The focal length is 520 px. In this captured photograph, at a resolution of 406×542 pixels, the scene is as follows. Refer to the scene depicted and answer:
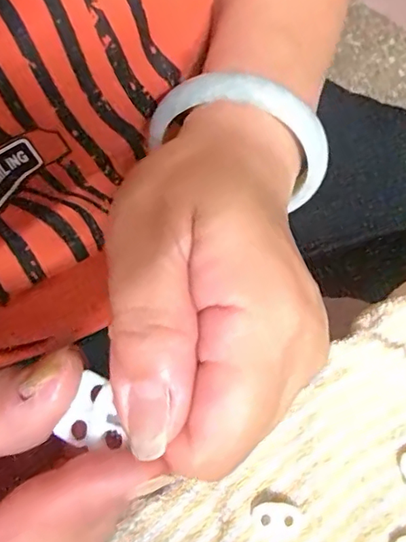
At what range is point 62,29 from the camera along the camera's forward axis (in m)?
0.19

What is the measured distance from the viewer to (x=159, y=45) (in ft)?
0.70

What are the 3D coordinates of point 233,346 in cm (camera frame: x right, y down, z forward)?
(0.7, 1.8, 12.4)

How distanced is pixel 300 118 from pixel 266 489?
0.537 ft

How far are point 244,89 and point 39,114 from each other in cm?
7.6

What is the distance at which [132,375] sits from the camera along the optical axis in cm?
12.2

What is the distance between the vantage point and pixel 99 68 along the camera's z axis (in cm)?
19.8

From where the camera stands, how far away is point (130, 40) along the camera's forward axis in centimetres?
20.3

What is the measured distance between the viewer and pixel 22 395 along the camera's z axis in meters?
0.13

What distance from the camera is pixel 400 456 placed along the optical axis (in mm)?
245

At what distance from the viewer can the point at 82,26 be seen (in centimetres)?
19.0

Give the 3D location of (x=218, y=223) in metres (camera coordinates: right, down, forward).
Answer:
(0.004, -0.012, 0.135)

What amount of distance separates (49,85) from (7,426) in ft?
0.41

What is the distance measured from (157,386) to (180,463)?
0.02 m

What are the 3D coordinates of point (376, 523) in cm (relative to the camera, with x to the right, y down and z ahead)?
(7.6, 11.2, 23.5)

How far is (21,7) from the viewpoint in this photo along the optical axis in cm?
17.8

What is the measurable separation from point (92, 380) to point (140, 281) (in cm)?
3.0
